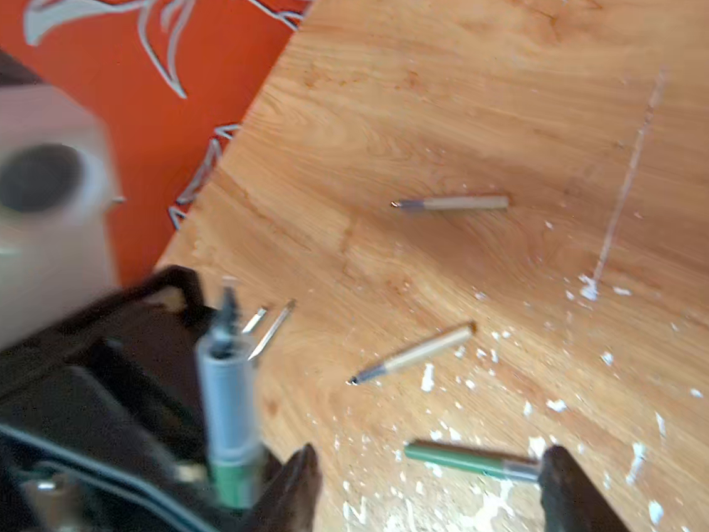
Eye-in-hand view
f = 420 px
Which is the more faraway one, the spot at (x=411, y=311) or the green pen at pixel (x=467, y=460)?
spot at (x=411, y=311)
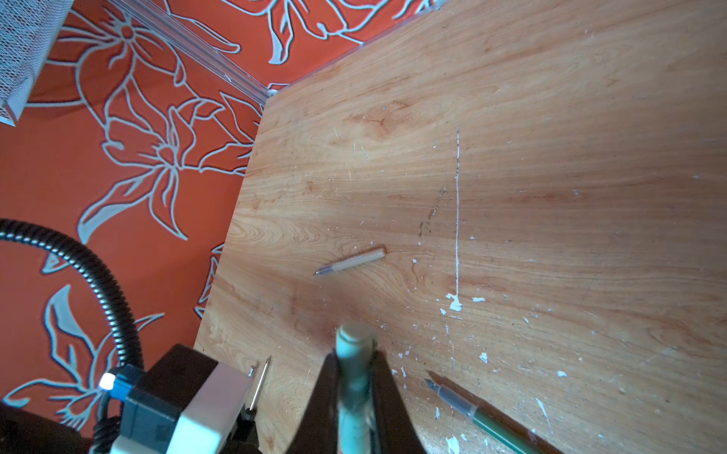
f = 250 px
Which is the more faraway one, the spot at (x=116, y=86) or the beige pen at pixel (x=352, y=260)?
spot at (x=116, y=86)
